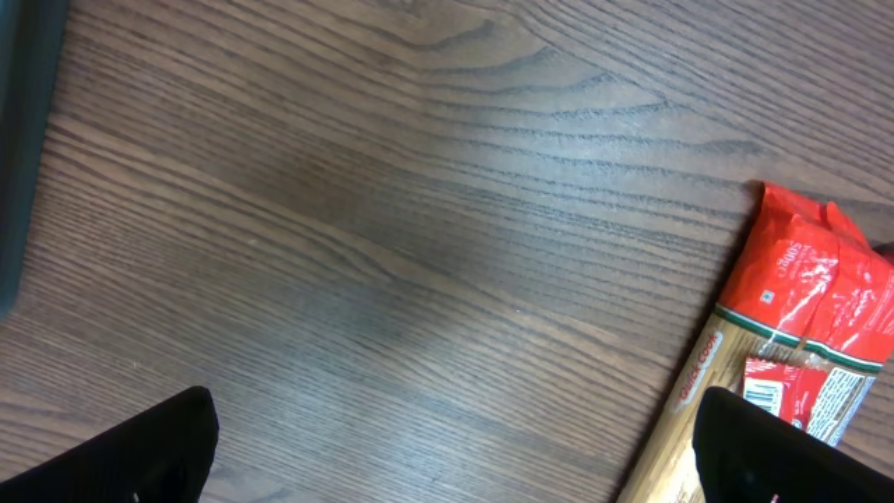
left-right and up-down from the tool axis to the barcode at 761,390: right: 149 millimetres and down: 80 millimetres
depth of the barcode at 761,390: 213 millimetres
